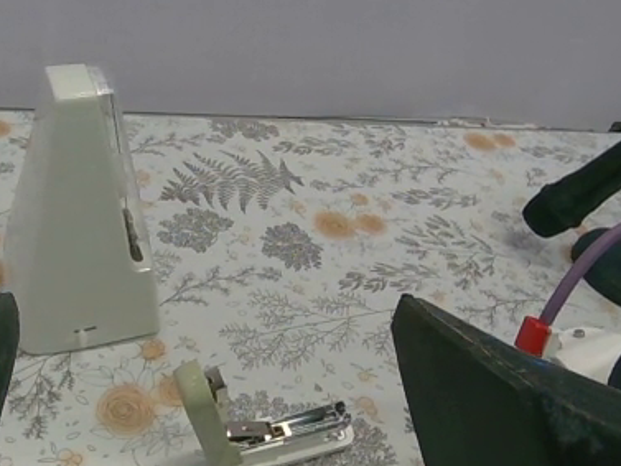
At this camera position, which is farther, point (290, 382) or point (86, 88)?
point (290, 382)

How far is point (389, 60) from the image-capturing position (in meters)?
0.793

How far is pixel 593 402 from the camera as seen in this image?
0.301 ft

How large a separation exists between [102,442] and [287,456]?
123 mm

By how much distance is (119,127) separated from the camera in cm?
37.7

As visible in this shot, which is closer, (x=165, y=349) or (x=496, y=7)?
(x=165, y=349)

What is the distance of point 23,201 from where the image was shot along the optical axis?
404mm

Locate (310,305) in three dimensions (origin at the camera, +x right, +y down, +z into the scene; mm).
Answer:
(-1, 61, 554)

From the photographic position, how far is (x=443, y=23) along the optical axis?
2.571 feet

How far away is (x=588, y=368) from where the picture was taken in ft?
1.149

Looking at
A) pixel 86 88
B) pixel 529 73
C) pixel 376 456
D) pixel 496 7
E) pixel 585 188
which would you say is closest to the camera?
pixel 86 88

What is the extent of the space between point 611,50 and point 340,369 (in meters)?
0.628

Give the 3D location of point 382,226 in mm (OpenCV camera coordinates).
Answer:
(70, -6, 661)

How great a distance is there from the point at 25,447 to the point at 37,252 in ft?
0.409

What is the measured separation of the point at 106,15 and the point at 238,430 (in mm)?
454

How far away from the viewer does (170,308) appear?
50.8 centimetres

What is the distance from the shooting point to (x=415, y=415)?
0.140 metres

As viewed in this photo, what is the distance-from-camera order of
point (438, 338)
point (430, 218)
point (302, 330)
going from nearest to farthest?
point (438, 338) < point (302, 330) < point (430, 218)

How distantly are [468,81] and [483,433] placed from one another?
0.796 m

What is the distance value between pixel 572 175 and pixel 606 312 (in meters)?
0.134

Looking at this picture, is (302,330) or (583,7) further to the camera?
(583,7)

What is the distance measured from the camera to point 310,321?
539 millimetres

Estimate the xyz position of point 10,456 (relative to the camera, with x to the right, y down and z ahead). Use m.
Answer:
(-0.188, 0.141, 0.382)
